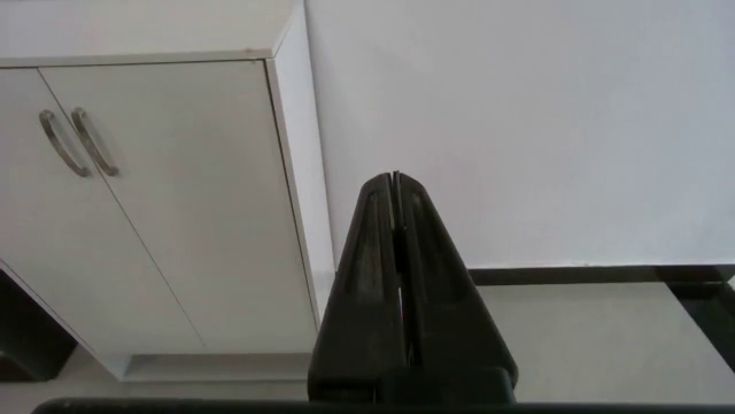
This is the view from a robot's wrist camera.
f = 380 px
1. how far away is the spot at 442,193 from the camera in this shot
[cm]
95.6 cm
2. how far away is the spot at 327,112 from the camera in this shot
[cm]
78.5 cm
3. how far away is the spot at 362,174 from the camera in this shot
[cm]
89.0 cm
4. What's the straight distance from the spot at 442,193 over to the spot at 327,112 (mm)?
363 mm
